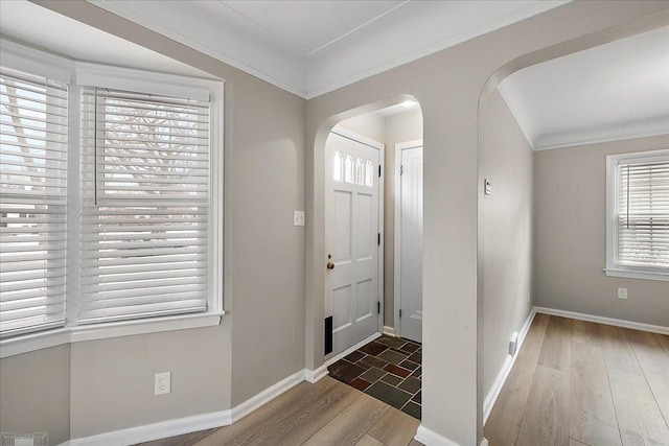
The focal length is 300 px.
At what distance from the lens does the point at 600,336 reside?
3281 millimetres

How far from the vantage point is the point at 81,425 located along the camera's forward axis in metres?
1.56

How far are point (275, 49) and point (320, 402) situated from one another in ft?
8.06

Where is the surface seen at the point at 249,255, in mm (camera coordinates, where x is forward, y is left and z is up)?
(1950, 563, -214)

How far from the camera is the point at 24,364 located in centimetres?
142

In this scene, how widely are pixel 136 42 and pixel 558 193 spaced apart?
4711 millimetres

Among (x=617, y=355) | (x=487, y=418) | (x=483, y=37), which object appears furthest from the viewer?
(x=617, y=355)

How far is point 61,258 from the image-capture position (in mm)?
1537

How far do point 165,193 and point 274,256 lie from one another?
31.2 inches

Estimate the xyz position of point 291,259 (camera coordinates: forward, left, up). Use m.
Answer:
(2.24, 0.33, -0.28)

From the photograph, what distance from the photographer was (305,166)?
2.34m

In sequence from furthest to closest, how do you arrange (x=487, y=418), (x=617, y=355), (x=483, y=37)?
(x=617, y=355) > (x=487, y=418) > (x=483, y=37)

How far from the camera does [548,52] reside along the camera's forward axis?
1.38 metres

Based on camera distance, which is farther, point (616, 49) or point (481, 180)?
point (616, 49)

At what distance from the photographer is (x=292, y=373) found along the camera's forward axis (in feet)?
7.39

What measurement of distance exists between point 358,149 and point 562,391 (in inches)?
102

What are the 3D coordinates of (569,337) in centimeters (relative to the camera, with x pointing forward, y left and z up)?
(326, -260, -127)

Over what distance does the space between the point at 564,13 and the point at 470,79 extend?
42 centimetres

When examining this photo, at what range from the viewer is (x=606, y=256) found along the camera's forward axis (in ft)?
11.9

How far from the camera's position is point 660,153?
3301mm

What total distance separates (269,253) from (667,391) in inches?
124

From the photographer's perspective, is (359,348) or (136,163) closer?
(136,163)
